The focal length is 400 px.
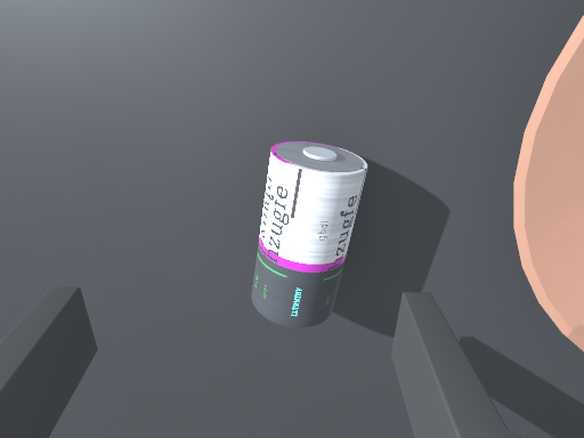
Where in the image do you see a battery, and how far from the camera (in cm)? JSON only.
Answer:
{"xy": [305, 230], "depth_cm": 13.1}

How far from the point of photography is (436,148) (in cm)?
14.4

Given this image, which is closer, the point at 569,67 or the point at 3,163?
the point at 569,67

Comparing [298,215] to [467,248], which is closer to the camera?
[298,215]

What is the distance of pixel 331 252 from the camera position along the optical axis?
137 mm

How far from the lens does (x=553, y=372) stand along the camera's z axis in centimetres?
17.1

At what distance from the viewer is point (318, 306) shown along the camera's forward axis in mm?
147

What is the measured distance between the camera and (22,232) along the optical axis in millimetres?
200

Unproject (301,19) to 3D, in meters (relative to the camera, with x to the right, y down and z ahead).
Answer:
(0.003, -0.067, 0.136)

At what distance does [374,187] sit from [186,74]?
0.082 m

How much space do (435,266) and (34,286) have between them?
20.1 cm

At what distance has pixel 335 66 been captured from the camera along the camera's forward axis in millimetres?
139

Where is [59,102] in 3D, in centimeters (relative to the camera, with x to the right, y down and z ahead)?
(-9.5, -4.8, 16.7)

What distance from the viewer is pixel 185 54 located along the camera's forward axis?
0.148 m

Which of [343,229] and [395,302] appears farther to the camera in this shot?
[395,302]

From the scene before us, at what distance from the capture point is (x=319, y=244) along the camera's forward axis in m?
0.133

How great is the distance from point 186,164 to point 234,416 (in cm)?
14.5
